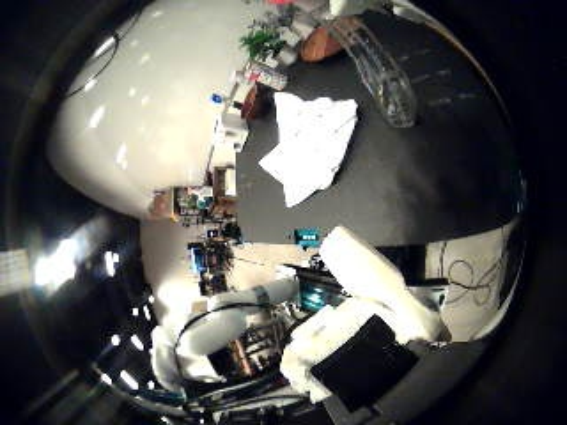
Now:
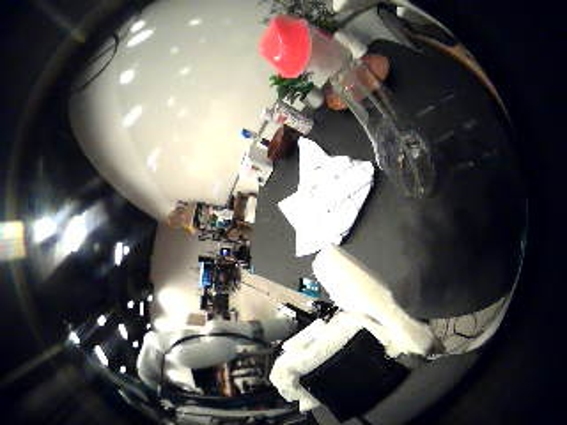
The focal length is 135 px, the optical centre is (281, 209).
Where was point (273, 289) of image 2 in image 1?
[268, 255]
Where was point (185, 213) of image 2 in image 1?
[164, 201]
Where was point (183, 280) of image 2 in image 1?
[177, 272]
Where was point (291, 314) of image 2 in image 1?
[291, 272]
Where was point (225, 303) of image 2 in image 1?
[224, 284]
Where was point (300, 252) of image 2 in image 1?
[291, 203]
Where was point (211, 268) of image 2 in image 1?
[202, 253]
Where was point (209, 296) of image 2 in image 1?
[207, 281]
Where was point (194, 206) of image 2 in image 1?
[171, 192]
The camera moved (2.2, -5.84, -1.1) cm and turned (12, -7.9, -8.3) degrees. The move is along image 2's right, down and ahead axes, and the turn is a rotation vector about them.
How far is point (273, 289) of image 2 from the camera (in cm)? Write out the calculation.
In image 1: (268, 255)
Lens distortion: too large to triangulate
Estimated depth ≈ 197.1 cm
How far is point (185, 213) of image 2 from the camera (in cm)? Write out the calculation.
In image 1: (164, 201)
Lens distortion: too large to triangulate
Estimated depth ≈ 206.4 cm
